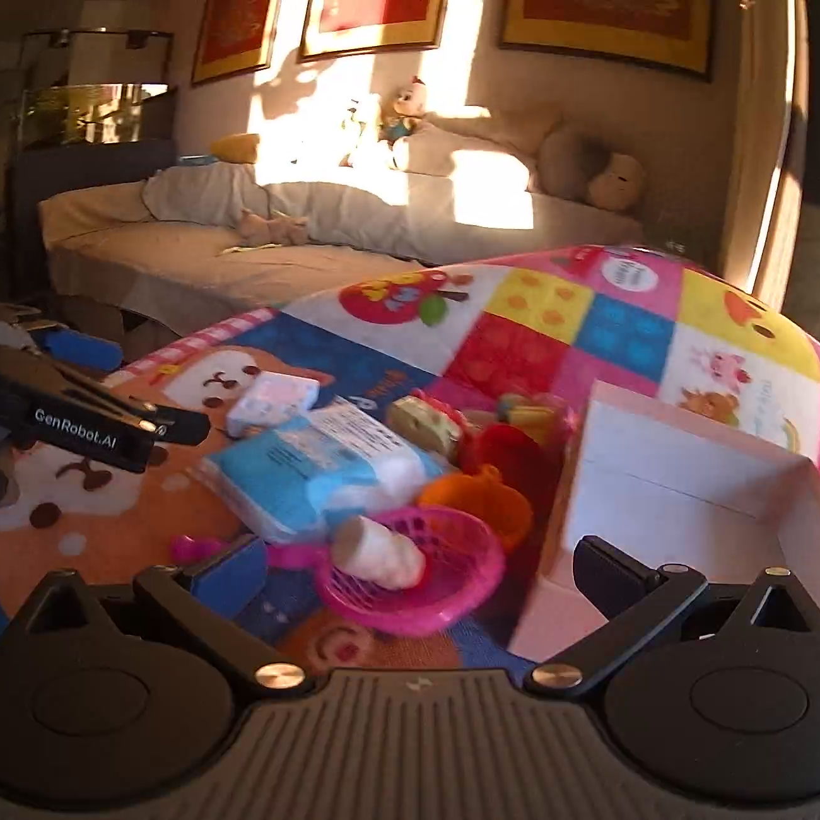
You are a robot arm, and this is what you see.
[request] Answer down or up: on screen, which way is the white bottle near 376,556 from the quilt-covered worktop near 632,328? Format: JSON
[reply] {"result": "down"}
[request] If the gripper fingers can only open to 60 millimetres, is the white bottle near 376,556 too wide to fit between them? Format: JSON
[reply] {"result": false}
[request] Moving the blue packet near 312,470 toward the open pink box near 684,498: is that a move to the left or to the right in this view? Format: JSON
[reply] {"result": "right"}
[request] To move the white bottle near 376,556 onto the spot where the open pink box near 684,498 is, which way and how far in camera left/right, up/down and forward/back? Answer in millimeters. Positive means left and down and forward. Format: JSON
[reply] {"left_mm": -217, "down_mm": -1, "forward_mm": 118}
